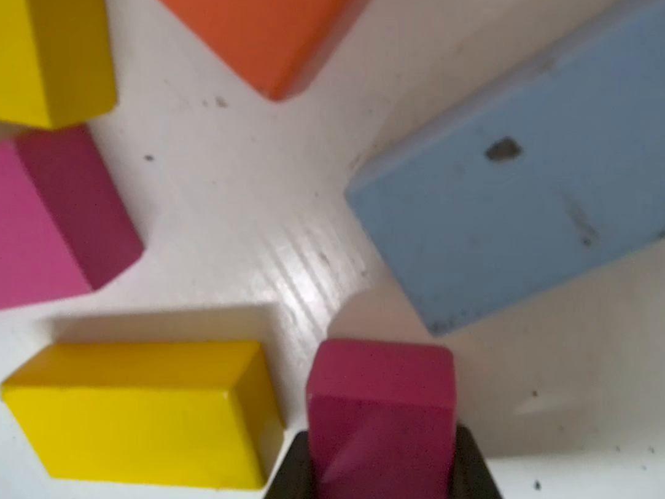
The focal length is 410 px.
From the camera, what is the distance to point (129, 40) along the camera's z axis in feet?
0.24

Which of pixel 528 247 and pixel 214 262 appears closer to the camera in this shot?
pixel 528 247

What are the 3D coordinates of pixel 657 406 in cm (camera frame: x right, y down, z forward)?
(7.0, 3.1, 8.3)

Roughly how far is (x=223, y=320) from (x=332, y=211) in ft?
0.12

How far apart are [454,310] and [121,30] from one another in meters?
0.07

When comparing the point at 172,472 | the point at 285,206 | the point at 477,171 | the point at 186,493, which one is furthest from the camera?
the point at 186,493

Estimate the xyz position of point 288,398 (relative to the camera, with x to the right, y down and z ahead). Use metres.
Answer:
(-0.010, 0.033, 0.105)

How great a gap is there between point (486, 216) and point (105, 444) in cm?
9.8

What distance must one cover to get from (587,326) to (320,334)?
5.6 cm

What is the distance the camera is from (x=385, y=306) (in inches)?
3.46

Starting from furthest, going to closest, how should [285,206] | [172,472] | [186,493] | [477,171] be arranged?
[186,493] → [172,472] → [285,206] → [477,171]

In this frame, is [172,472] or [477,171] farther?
[172,472]

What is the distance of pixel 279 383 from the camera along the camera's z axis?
10.4cm

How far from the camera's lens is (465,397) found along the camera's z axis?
93mm

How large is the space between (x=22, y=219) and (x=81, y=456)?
5.8cm

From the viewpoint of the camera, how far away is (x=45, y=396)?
0.334 ft

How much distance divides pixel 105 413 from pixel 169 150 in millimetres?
57

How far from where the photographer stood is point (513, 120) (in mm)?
54

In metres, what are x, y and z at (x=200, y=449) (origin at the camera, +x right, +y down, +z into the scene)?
(-0.028, 0.041, 0.098)

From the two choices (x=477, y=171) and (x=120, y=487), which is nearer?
(x=477, y=171)

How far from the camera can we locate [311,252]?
0.281 ft

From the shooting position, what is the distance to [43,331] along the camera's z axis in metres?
0.11

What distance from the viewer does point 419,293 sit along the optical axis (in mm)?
67
